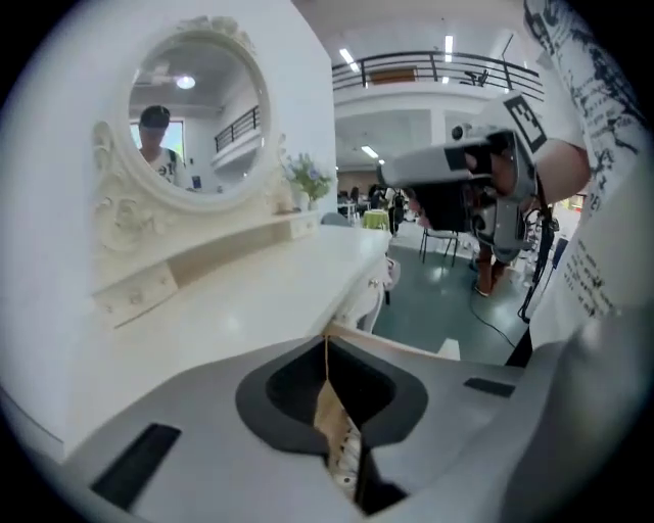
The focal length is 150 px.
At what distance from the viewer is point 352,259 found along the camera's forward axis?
405mm

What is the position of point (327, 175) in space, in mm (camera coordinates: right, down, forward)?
(-2, -357, 591)

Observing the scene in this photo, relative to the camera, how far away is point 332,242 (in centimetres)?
54.3

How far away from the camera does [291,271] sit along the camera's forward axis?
13.92 inches

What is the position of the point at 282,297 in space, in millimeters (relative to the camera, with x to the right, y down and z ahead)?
(-81, 65, 264)

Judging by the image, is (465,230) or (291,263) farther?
(291,263)

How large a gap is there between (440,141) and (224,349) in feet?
10.306

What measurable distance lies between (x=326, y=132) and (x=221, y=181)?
0.818m

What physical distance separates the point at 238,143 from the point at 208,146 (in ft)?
0.358

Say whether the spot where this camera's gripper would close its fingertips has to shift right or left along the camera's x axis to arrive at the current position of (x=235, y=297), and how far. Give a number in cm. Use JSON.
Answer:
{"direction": "left", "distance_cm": 18.0}

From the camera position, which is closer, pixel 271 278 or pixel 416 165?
pixel 416 165

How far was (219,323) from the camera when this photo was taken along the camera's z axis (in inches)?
7.88

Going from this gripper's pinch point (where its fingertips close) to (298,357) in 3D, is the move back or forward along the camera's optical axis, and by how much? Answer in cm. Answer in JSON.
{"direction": "back", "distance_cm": 3.1}

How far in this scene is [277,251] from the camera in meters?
0.460

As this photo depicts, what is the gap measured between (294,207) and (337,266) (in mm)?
383

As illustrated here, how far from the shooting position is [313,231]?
0.623 meters

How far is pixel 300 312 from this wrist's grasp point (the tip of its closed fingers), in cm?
13.6

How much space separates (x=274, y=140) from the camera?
47.9 centimetres

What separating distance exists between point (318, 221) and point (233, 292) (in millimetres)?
452

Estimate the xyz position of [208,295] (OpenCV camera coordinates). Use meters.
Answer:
(-0.235, 0.068, 0.257)

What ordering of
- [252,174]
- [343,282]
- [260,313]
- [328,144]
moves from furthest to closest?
[328,144]
[252,174]
[343,282]
[260,313]

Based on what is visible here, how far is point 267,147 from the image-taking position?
0.465 metres

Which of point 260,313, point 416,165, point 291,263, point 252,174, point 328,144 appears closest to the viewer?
point 416,165

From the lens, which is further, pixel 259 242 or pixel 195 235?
pixel 259 242

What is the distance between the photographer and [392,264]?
3.080 feet

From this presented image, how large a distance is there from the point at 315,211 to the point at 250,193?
0.255 m

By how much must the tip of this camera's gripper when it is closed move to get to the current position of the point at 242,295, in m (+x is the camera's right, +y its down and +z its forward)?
(-0.169, 0.012, 0.156)
